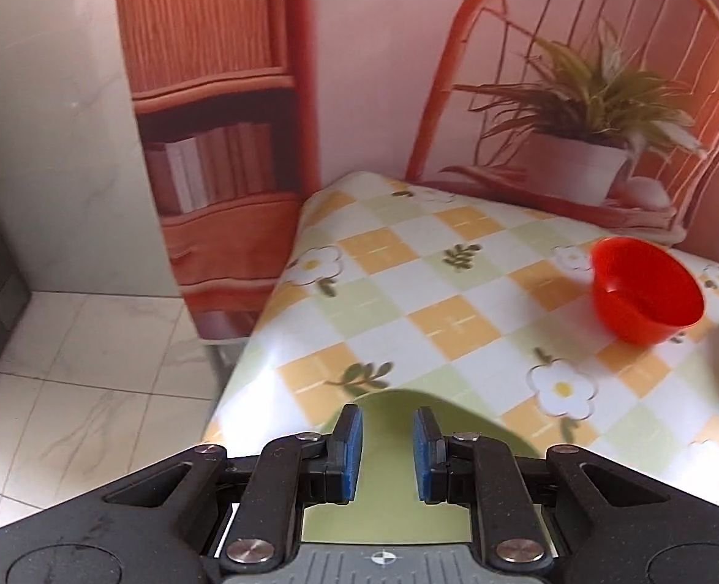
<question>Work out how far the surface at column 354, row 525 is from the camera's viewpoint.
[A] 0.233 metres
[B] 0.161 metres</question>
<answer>[A] 0.233 metres</answer>
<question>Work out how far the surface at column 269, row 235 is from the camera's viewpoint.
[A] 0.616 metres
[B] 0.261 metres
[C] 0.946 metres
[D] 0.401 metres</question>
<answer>[A] 0.616 metres</answer>
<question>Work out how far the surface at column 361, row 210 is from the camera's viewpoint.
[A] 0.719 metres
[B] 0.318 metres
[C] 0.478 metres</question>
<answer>[C] 0.478 metres</answer>
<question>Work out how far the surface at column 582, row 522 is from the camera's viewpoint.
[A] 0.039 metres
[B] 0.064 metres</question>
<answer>[B] 0.064 metres</answer>
